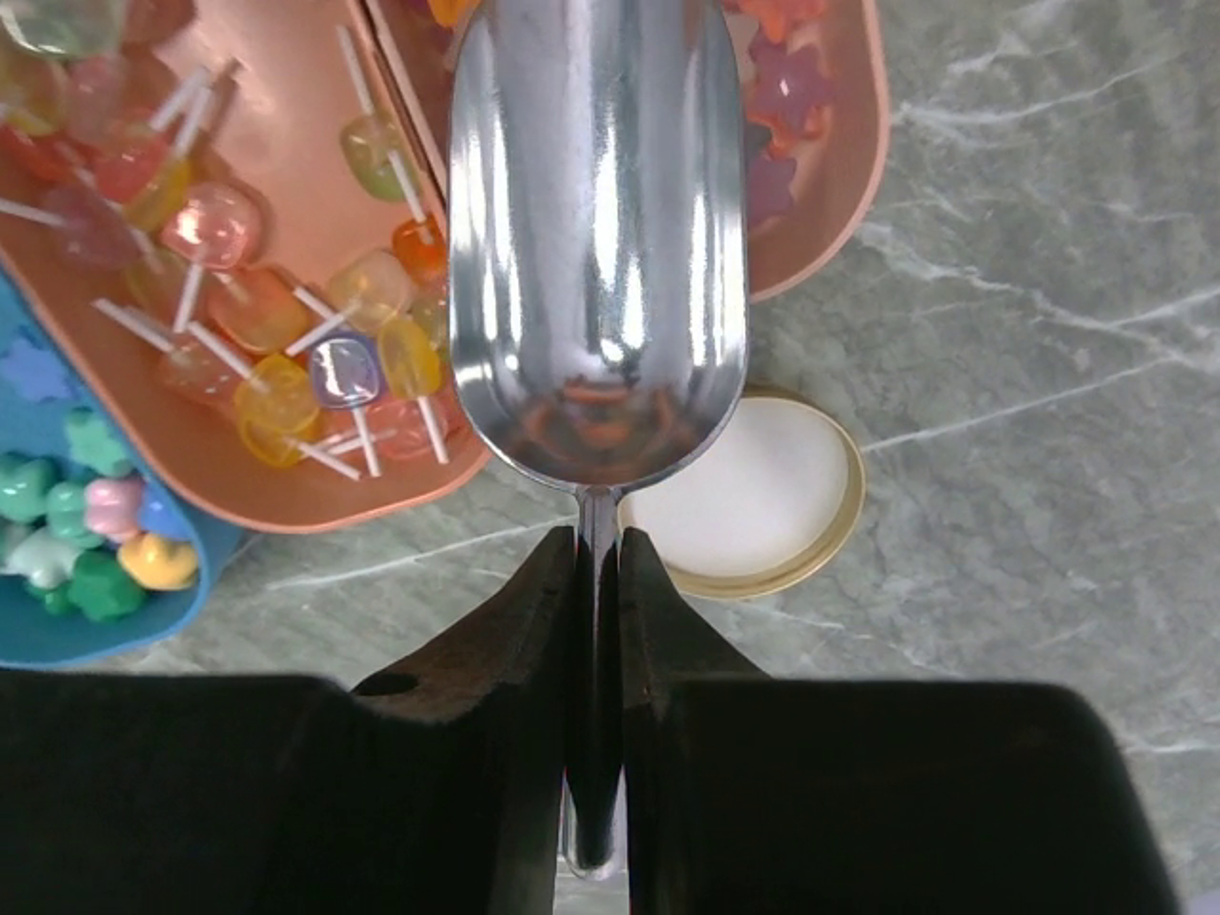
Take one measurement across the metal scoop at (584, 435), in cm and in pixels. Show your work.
Actual span ~ 4.4 cm
Opposite edges: (481, 435), (717, 435)
Apparent span = 717 - 481 = 236 px
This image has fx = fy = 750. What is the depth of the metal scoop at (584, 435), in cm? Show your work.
Distance from the camera = focal length * actual span / apparent span = 750 * 4.4 / 236 = 14.0 cm
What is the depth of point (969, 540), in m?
0.289
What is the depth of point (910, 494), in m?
0.276
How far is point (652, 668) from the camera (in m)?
0.081
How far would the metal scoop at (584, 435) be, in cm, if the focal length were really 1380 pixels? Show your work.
Distance from the camera = focal length * actual span / apparent span = 1380 * 4.4 / 236 = 25.7 cm
